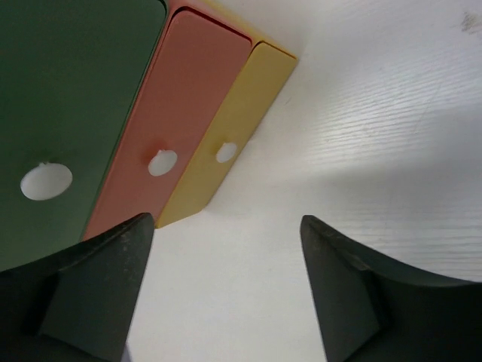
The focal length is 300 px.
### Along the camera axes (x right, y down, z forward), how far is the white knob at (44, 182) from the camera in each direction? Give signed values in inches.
-3.4, -0.1, 5.2

